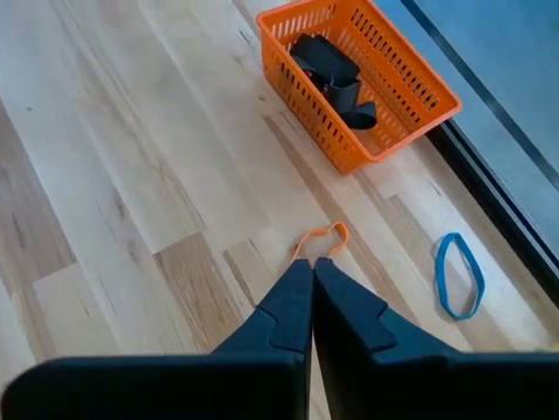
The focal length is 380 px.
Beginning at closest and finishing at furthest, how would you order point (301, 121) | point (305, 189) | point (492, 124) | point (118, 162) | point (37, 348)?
point (37, 348) < point (118, 162) < point (305, 189) < point (301, 121) < point (492, 124)

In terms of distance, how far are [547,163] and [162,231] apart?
1890 millimetres

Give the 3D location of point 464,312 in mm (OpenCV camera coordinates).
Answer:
(151, 83, 307)

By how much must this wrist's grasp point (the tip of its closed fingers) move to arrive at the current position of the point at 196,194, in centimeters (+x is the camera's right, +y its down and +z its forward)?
(-7.5, -3.1, 18.3)

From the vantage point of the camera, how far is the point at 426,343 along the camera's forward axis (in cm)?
6.0

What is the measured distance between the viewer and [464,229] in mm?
338

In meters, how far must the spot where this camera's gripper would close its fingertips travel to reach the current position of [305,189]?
0.210

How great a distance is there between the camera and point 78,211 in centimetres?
26.6

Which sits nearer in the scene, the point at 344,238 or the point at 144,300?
the point at 144,300

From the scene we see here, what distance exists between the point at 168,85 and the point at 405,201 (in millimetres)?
229

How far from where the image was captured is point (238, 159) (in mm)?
311

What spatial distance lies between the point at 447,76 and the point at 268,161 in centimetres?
170.7

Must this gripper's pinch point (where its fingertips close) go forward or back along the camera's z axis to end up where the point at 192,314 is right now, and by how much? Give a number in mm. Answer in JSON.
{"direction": "forward", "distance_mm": 150}

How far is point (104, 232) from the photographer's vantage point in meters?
0.265

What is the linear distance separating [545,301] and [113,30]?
1.470 feet

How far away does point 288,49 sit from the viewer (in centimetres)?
34.3

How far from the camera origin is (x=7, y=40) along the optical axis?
303 millimetres

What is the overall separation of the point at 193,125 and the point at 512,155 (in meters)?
1.709

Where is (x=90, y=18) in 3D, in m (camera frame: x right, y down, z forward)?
(-0.166, -0.168, 0.329)

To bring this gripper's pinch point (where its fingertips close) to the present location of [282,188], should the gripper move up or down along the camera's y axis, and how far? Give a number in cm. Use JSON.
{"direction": "up", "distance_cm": 3.6}

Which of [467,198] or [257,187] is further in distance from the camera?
[467,198]

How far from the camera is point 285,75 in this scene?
0.310m

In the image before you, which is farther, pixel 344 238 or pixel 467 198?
pixel 467 198

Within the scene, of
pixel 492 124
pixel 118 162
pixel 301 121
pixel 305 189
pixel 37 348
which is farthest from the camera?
pixel 492 124

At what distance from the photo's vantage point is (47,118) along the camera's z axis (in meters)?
0.286

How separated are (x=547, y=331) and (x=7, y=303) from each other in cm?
41.0

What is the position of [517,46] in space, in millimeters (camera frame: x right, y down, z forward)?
(1225, -842, 1921)
